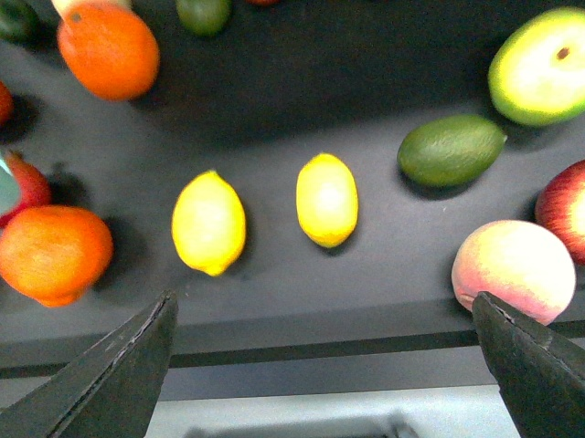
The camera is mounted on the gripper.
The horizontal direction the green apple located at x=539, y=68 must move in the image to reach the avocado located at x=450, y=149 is left.
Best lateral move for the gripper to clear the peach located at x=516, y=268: left.
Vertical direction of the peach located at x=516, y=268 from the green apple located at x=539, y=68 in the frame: down
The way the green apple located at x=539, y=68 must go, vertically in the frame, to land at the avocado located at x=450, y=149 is down.
